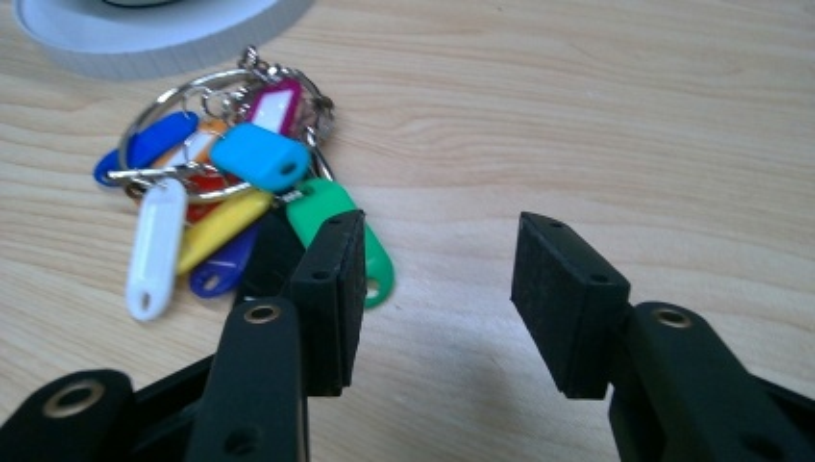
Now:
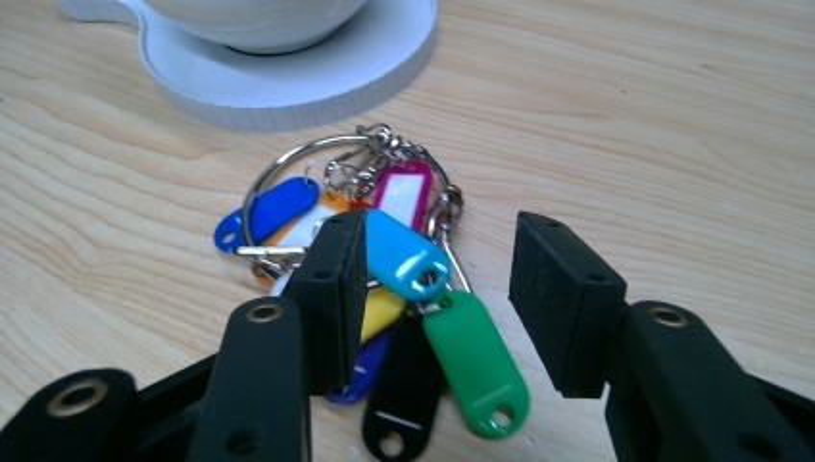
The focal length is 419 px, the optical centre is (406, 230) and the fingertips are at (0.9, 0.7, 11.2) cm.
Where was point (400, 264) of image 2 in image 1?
[266, 164]
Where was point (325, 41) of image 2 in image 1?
out of view
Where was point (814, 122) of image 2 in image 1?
[670, 17]
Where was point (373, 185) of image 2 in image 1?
[249, 107]
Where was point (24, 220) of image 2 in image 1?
out of view
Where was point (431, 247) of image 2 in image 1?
[293, 143]
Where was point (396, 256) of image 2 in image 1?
[263, 158]
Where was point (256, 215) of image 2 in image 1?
[136, 148]
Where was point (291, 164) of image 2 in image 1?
[173, 104]
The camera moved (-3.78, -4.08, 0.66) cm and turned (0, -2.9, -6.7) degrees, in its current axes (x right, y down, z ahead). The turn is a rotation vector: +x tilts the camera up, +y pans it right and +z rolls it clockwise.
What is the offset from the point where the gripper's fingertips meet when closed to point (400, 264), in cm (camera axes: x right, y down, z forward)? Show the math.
Same point in image 1: (266, 164)
Lens distortion: small
Without the rotation = (266, 164) rotated by (0, 2.9, 6.7) degrees = (298, 151)
Disparity in y = 151 - 264 = -113 px
Pixels from centre = 151 - 230 = -79 px
Depth = (focal length × move down - pixels from centre × move ahead) / disparity = (419 × (-4.08) - (-79) × 0.66) / (-113) = (-1709.52 - (-52.14)) / (-113) = -1657.38 / (-113) = 14.7 cm
Right of the camera = (x - centre x) × depth / focal length = (400 - 406) × 14.7 / 419 = -0.2 cm
Down from the camera = (y - centre y) × depth / focal length = (264 - 230) × 14.7 / 419 = 1.2 cm
Offset = (right, down, depth) - fingertips = (-0.2, 1.2, 14.7) - (0.9, 0.7, 11.2) = (-1.1, 0.5, 3.5) cm
Between the fingers? no
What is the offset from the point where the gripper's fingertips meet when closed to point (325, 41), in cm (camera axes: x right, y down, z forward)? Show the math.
Same point in image 1: out of view, so can't triangulate
Estimated depth ≈ 22.2 cm
Right of the camera = (x - centre x) × depth / focal length = (325 - 406) × 22.2 / 419 = -4.3 cm
Down from the camera = (y - centre y) × depth / focal length = (41 - 230) × 22.2 / 419 = -10.0 cm
Offset = (right, down, depth) - fingertips = (-4.3, -10.0, 22.2) - (0.9, 0.7, 11.2) = (-5.2, -10.7, 11.0) cm
Between the fingers? no
